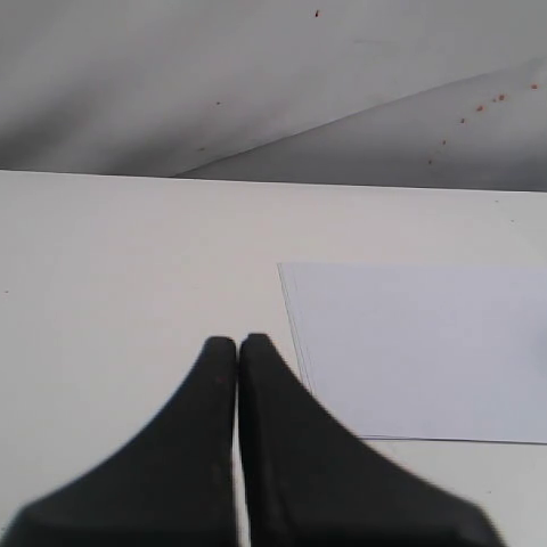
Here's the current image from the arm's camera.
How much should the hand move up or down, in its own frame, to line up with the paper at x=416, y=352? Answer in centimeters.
Move 15.9 centimeters down.
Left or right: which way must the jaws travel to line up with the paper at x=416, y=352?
From what I can see, right.
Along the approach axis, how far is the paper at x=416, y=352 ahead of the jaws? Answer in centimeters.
28.4 centimeters along the approach axis.
